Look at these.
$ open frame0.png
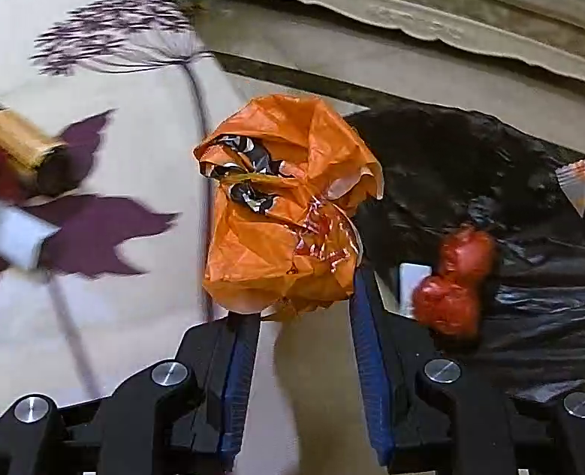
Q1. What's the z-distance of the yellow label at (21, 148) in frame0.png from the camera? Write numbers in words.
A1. seventeen centimetres

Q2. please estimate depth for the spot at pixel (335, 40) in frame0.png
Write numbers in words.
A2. one hundred forty-five centimetres

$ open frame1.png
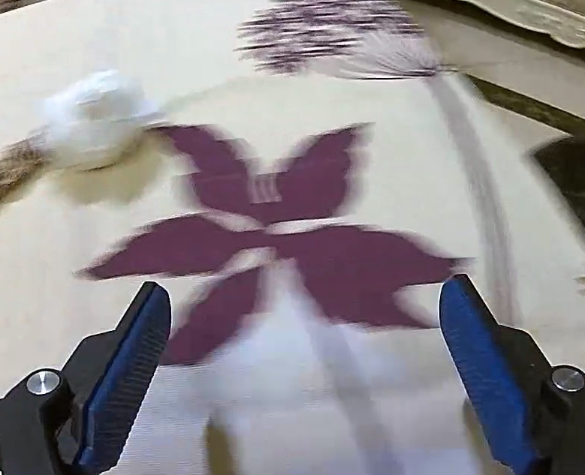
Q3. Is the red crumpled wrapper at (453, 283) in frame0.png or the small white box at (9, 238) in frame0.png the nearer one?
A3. the small white box

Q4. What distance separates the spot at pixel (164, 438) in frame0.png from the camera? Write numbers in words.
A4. seven centimetres

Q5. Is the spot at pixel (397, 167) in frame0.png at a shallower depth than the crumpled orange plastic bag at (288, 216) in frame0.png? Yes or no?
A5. no

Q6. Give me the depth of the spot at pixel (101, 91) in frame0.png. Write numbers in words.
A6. twenty-two centimetres

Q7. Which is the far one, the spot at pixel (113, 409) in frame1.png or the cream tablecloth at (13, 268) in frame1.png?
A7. the cream tablecloth at (13, 268) in frame1.png

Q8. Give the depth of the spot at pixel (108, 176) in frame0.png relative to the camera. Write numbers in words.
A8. nineteen centimetres

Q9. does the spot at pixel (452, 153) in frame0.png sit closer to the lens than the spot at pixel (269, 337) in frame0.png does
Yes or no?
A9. no

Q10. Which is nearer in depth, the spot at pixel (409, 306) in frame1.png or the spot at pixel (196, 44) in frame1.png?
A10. the spot at pixel (409, 306) in frame1.png

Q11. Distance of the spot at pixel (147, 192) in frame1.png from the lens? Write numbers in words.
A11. nineteen centimetres

